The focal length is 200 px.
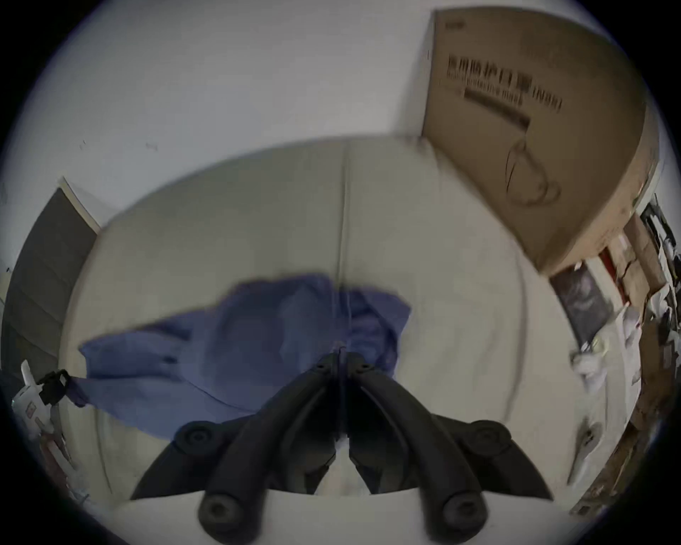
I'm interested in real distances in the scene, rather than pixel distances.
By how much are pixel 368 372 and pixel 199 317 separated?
24.3 cm

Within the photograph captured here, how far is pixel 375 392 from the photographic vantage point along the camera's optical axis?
0.069m

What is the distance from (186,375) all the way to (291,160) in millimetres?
456

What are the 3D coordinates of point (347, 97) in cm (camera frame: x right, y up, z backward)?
(1.9, 51.6, -44.7)

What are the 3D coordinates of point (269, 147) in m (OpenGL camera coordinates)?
(-0.196, 0.346, -0.465)

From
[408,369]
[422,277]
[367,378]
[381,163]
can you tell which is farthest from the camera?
[381,163]

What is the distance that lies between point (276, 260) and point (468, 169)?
498 mm

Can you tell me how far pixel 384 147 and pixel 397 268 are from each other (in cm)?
35.3

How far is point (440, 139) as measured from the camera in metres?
0.472

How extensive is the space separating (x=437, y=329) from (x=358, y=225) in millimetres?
178

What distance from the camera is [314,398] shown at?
0.227ft

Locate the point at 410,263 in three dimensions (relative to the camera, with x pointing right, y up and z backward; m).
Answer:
(0.092, 0.013, -0.253)

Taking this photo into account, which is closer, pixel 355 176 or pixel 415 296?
pixel 415 296

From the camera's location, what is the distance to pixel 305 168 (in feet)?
1.263

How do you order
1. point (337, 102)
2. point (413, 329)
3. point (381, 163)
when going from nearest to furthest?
point (413, 329), point (381, 163), point (337, 102)

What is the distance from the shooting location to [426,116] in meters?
0.494

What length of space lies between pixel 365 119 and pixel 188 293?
0.659m

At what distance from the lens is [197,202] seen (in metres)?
0.360

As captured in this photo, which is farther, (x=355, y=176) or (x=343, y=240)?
(x=355, y=176)

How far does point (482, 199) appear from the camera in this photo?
1.066 ft

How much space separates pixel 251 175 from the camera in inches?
15.30

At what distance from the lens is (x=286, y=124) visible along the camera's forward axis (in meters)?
0.489

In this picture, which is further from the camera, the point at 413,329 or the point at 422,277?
the point at 422,277
